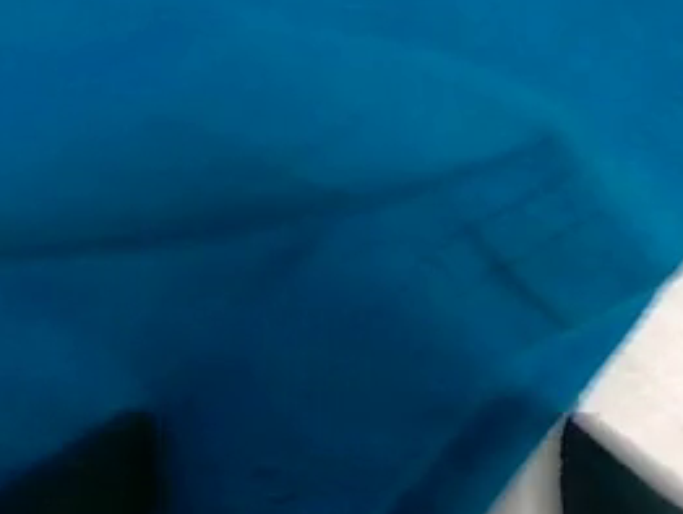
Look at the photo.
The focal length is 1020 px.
- What's the distance from my viewpoint to the spot at pixel (x=186, y=371) in mm? No need to be exact. Write numbers in words.
- one hundred forty-seven millimetres
- Does the spot at pixel (x=639, y=267) fall at a range of less than 70 millimetres from the camera? Reply YES or NO.
- NO
- Say the depth of the spot at pixel (x=191, y=173). Use mm. No need to be exact. Write numbers in words.
- one hundred thirty-nine millimetres
- how far away is the spot at pixel (x=600, y=230) from the camera in this shot
Use mm. No need to be exact. Write numbers in words.
- one hundred fifty-one millimetres
- Let me know the depth of the spot at pixel (x=647, y=241). Use mm. No need to be exact. Write numbers in words.
- one hundred fifty-three millimetres
